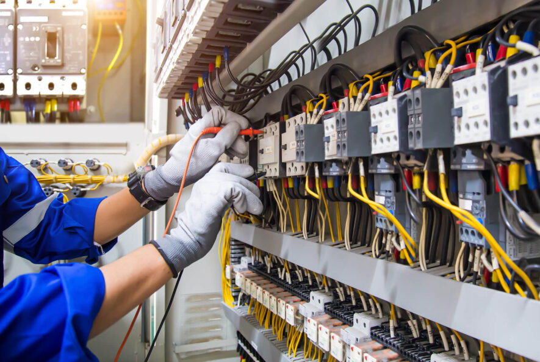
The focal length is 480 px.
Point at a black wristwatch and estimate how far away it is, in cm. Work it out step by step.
Pixel: (140, 191)
Edge pixels: (135, 171), (152, 210)
Apparent span = √((152 − 135)² + (210 − 171)²) = 43 px
Actual span ≈ 7.7 cm
Depth = focal length × actual span ÷ apparent span = 480 × 7.7 ÷ 43 = 86.0 cm
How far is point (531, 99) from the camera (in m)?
0.465
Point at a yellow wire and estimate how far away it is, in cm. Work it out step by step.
Pixel: (484, 234)
Edge pixels: (424, 170), (537, 300)
Apparent span = √((537 − 424)² + (300 − 170)²) = 172 px
Actual span ≈ 18.4 cm
Depth = focal length × actual span ÷ apparent span = 480 × 18.4 ÷ 172 = 51.3 cm
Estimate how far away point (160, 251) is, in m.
0.617
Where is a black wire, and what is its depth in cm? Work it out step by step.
Pixel: (164, 317)
Edge pixels: (146, 361), (182, 269)
Apparent span = √((182 − 146)² + (361 − 269)²) = 99 px
Actual span ≈ 16.4 cm
Depth = focal length × actual span ÷ apparent span = 480 × 16.4 ÷ 99 = 79.5 cm
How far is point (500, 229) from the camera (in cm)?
54.6
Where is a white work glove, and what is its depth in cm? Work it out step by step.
Pixel: (208, 213)
Edge pixels: (166, 262), (249, 166)
Apparent span = √((249 − 166)² + (262 − 166)²) = 127 px
Actual span ≈ 17.8 cm
Depth = focal length × actual span ÷ apparent span = 480 × 17.8 ÷ 127 = 67.3 cm
